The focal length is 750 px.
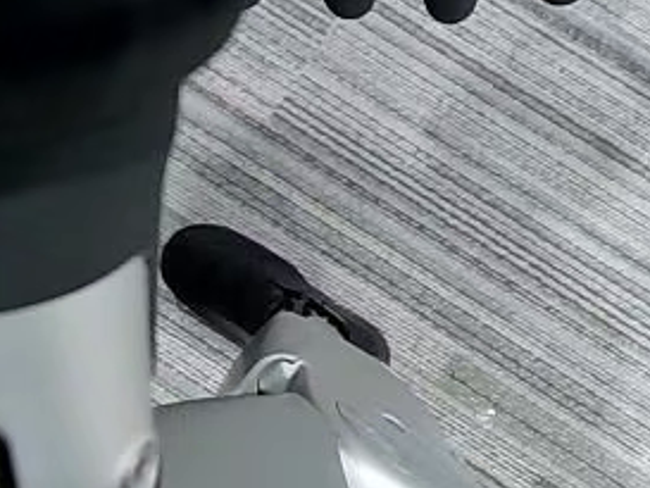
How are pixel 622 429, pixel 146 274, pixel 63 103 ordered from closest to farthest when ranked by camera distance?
1. pixel 63 103
2. pixel 146 274
3. pixel 622 429

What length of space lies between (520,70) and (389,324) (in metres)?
0.215

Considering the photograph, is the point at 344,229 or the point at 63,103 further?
the point at 344,229

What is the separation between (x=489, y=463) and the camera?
20.44 inches

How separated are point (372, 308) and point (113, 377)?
0.454 meters

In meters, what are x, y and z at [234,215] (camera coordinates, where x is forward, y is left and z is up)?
(0.558, 0.066, 0.021)

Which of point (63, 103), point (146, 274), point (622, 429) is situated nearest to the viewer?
point (63, 103)

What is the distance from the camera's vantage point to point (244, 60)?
569 millimetres

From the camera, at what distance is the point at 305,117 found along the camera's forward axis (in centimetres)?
56.1

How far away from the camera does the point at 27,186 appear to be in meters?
0.067

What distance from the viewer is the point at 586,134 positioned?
0.538 m

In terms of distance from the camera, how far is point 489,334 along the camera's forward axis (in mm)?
528

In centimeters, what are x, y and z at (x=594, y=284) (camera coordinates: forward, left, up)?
(52.6, -19.4, -3.0)

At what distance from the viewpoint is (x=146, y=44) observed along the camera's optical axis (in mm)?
65

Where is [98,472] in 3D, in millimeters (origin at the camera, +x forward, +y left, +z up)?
(97, 27, -28)

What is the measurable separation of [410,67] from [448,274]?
0.160 meters

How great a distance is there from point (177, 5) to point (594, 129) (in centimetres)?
52.2

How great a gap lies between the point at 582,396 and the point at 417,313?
0.129 metres

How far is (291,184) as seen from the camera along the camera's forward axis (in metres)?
0.557

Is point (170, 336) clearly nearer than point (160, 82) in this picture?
No

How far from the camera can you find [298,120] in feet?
1.842

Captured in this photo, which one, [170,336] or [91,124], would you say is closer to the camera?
[91,124]
